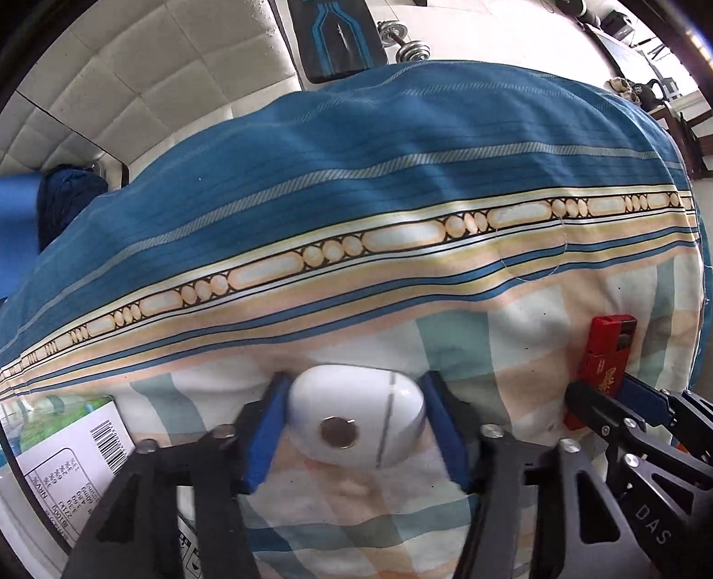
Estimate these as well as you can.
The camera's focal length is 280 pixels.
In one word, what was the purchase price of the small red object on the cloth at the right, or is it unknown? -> Unknown.
Roughly how far is the checked bedcloth at [398, 176] from the white oval case at [354, 417] in the actual scene, in cm? Round it. -> Roughly 9 centimetres.
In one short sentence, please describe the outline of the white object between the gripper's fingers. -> The white object has a rounded, oval outline.
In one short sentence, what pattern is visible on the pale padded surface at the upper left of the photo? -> The padded surface has a grid of squares.
What is the distance between the camera and pixel [301, 349], in cm? Round it. -> 10 centimetres or so.
What's the camera depth reading for the white oval case at [354, 417], in cm? Round it. -> 9 centimetres from the camera.
How far off is the checked bedcloth at [398, 176] from whoever took this picture, in cm? Round it. -> Approximately 9 centimetres.
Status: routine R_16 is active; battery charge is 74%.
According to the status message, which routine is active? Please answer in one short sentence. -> The active routine is R_16.
